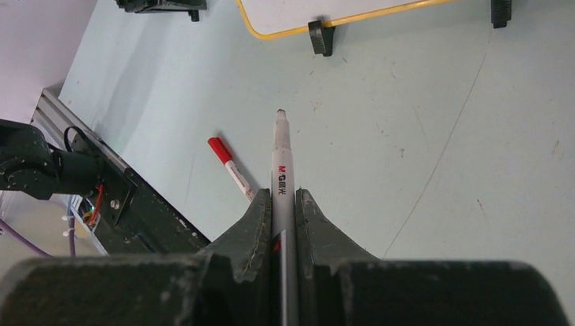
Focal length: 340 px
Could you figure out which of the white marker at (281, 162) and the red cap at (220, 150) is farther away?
The red cap

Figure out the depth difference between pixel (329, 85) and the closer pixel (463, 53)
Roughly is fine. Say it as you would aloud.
Six centimetres

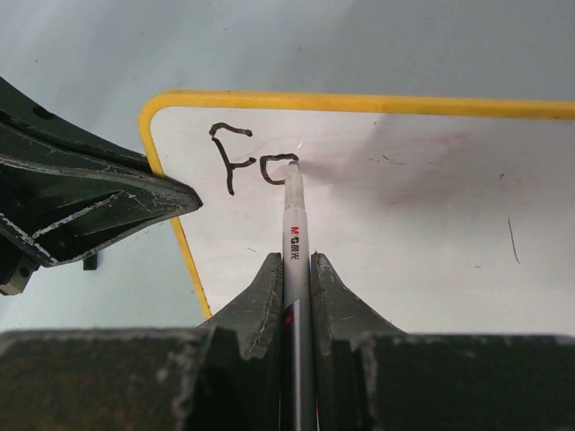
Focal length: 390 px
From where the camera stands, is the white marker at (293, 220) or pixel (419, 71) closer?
The white marker at (293, 220)

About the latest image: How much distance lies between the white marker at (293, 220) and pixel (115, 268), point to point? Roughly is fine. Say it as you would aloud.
Twenty-six centimetres

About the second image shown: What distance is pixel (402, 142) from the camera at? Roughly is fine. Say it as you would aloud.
Sixteen centimetres

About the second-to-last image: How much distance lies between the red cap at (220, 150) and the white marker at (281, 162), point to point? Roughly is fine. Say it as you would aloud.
Twenty-six centimetres

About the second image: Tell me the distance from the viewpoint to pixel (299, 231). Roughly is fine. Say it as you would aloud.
Fourteen centimetres

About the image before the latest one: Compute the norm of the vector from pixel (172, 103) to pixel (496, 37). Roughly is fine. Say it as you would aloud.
Thirty-eight centimetres

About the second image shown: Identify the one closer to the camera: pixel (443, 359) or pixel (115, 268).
Pixel (443, 359)

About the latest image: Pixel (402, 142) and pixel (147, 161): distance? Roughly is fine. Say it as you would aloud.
Twelve centimetres

